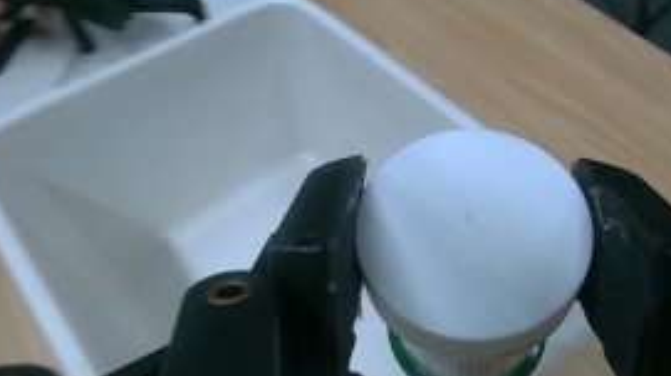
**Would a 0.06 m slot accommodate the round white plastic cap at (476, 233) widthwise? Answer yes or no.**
yes

